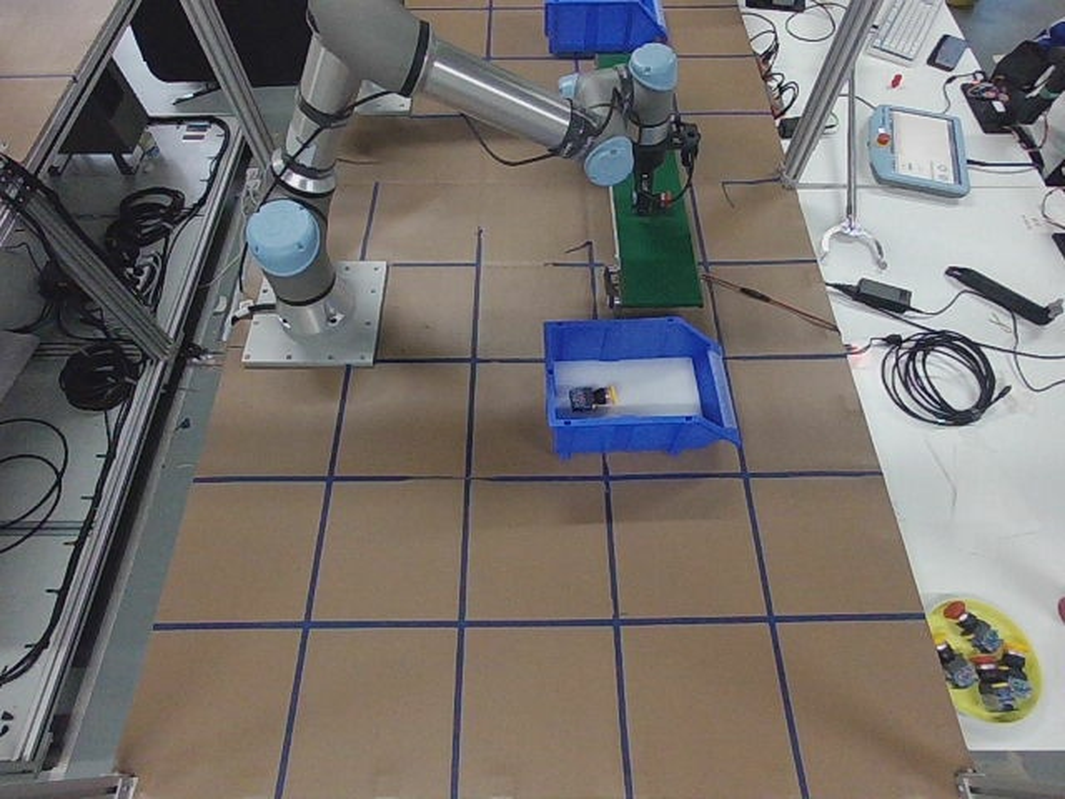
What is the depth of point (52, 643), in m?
1.556
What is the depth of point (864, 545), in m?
0.997
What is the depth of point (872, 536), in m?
1.002
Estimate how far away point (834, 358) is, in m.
1.178
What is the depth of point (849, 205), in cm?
143.9
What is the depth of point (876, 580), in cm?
96.7
